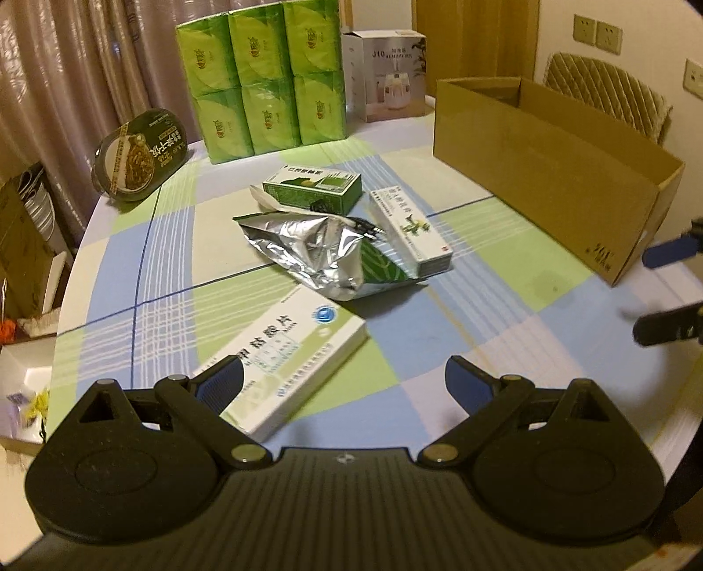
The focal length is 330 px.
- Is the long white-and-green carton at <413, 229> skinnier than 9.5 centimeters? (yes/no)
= Yes.
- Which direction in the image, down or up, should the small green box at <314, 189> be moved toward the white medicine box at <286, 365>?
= down
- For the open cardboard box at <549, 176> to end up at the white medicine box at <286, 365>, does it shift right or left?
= left
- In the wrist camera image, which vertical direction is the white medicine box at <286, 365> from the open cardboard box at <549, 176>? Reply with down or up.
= down
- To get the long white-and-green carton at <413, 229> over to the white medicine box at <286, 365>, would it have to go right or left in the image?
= left
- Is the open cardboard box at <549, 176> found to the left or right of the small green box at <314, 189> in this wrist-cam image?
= right
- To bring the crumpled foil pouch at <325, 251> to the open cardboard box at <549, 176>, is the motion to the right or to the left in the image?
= right
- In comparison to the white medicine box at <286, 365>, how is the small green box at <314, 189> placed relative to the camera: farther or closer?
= farther
